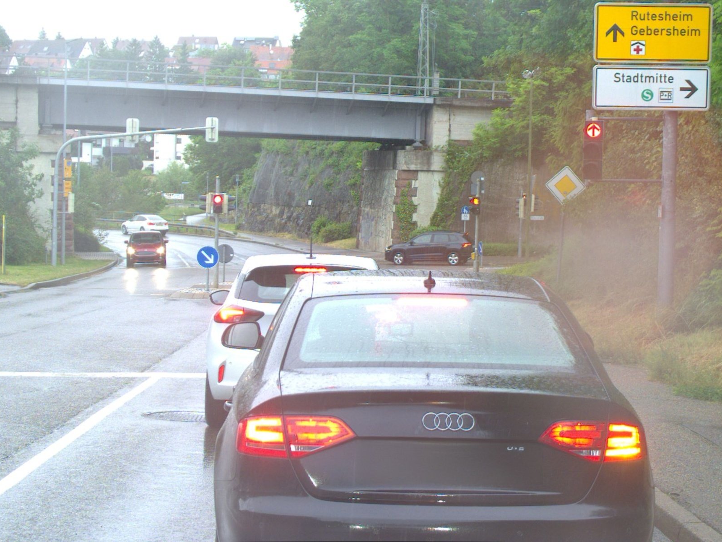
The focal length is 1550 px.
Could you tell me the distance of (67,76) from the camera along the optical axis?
7611cm

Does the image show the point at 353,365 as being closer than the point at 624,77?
Yes

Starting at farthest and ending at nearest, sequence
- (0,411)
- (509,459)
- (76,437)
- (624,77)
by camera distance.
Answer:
(624,77), (0,411), (76,437), (509,459)

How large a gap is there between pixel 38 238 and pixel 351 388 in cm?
6233

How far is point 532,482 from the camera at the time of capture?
17.9 ft

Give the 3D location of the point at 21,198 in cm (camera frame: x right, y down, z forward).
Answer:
(-1471, -313, 6693)

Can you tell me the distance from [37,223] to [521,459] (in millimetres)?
61966

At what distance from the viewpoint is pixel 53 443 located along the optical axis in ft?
38.4

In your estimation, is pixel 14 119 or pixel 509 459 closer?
pixel 509 459

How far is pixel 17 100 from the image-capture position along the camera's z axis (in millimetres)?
75900

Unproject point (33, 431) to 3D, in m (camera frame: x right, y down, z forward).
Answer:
(-2.60, 1.26, 12.28)

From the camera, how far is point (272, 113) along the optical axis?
79.9m

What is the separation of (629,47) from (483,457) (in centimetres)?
1638

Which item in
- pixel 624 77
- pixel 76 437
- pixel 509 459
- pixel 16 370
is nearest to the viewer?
pixel 509 459

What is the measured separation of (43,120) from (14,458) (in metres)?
67.3

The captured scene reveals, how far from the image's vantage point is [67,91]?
254 feet

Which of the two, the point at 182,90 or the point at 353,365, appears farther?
the point at 182,90

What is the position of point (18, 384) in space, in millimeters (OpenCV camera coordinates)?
(-3637, 1190, 16406)

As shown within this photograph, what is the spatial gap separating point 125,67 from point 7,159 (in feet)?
40.0

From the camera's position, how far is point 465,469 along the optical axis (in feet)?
18.3

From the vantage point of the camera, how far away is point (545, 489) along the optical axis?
5.55 metres

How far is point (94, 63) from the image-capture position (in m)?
76.3

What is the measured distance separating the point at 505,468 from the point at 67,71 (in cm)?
7304
